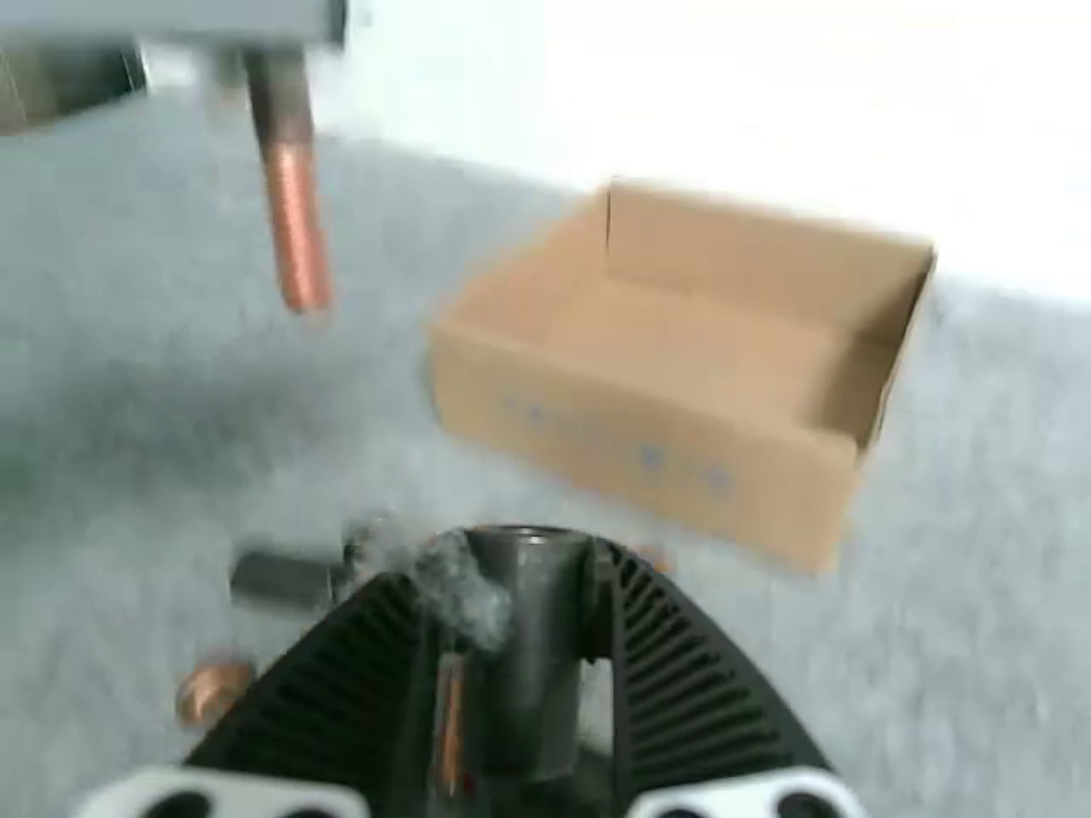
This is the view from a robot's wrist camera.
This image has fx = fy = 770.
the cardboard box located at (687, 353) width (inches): 6.5
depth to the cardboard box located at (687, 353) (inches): 13.2
